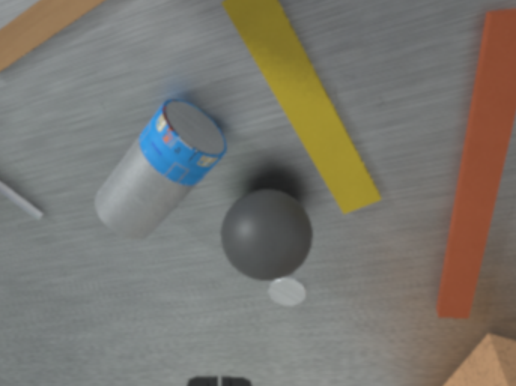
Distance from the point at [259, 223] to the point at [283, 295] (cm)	7.9 cm
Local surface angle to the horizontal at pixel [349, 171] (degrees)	0 deg
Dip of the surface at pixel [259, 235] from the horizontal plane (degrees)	37 deg
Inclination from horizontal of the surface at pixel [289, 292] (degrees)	0 deg
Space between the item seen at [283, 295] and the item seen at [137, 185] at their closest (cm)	7.2 cm
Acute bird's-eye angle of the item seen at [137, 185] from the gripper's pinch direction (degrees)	53 deg
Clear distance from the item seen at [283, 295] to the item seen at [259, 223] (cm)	2.7 cm
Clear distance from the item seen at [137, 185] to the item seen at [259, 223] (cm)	1.8 cm
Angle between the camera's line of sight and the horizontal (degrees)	58 deg
